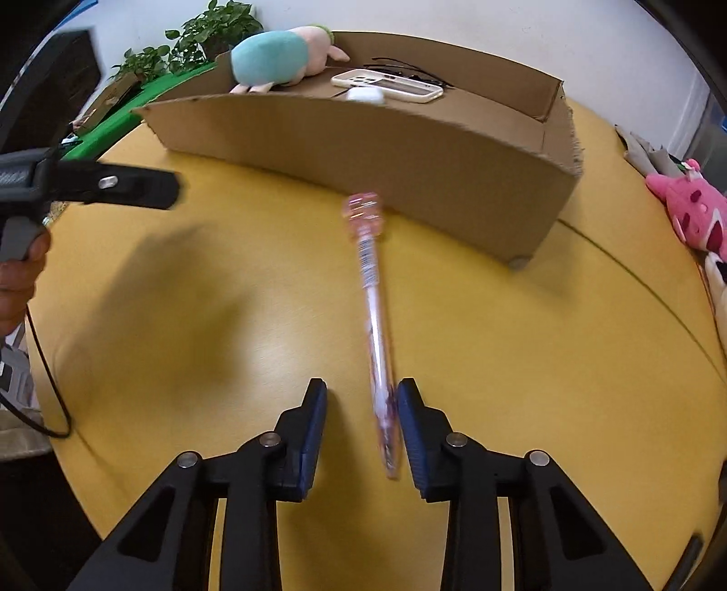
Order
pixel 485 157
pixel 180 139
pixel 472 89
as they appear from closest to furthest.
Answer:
pixel 485 157 < pixel 180 139 < pixel 472 89

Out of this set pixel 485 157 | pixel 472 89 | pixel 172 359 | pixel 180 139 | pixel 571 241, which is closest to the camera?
pixel 485 157

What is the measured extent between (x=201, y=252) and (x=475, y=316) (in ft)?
0.605

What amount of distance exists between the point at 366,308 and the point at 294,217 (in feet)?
0.283

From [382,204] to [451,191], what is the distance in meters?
0.055

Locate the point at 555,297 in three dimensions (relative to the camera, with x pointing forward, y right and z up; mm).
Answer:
(150, 128, 11)

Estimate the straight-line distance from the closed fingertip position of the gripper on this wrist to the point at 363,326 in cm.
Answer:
3.4

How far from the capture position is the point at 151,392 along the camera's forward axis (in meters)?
0.128

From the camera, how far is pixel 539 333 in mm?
140

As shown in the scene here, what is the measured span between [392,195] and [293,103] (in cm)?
8.6

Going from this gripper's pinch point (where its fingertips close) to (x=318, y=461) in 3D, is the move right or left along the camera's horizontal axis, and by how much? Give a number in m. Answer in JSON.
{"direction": "left", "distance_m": 0.020}

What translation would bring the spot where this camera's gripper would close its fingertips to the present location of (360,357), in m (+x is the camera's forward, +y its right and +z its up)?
(0.008, -0.001, 0.015)

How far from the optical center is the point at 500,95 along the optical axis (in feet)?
0.917

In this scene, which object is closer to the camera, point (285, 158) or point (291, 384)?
point (291, 384)

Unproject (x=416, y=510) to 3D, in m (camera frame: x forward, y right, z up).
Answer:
(0.102, 0.026, -0.090)

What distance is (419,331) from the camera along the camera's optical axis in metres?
0.142

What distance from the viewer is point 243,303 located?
15.2 centimetres

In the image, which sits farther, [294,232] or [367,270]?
[294,232]

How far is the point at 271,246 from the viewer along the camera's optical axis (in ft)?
0.558

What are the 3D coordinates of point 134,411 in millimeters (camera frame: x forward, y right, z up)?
(121, -139, -60)

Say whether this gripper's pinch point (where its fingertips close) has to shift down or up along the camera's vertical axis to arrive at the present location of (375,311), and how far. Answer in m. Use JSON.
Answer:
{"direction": "up", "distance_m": 0.037}

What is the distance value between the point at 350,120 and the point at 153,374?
18.6cm

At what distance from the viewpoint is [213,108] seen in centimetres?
15.2

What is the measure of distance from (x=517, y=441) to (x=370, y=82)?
1.464ft

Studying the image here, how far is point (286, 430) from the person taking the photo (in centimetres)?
8.3

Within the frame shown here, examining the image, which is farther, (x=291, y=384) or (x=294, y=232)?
(x=294, y=232)

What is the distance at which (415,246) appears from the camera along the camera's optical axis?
167mm
